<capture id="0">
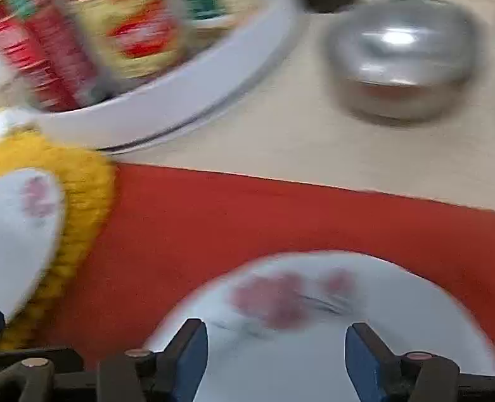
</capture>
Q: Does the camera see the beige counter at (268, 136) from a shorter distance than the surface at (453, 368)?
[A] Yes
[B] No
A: B
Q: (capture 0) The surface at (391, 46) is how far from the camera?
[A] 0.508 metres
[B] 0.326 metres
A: B
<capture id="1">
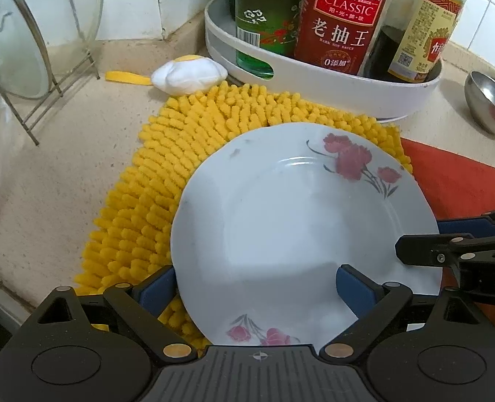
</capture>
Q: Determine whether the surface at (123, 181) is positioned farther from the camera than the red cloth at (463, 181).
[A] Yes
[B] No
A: B
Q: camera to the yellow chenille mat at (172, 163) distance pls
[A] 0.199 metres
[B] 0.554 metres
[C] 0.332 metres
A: A
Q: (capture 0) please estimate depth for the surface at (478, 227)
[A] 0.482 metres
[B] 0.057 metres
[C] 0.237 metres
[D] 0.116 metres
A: C
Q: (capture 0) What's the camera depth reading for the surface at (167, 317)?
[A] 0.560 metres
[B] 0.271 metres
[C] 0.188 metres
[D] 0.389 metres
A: B
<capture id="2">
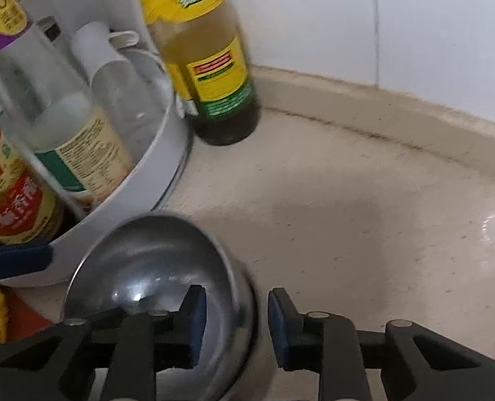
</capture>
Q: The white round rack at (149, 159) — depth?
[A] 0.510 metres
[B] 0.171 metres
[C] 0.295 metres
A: C
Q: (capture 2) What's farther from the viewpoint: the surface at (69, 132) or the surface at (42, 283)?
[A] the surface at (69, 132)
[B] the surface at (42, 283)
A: B
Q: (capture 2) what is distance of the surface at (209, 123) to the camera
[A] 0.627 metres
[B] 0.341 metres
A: B
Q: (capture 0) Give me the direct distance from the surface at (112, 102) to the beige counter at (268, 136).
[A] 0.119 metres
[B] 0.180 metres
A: A
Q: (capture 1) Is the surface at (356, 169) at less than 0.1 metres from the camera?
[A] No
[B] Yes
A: A
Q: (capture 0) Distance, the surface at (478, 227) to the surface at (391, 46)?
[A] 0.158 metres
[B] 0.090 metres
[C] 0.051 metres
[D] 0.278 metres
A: A
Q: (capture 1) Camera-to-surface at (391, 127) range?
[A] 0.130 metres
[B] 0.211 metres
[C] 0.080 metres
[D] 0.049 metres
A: B
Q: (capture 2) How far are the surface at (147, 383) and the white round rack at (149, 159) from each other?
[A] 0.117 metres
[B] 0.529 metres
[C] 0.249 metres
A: C
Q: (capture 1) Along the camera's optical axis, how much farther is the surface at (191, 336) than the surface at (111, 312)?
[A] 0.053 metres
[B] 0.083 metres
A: A
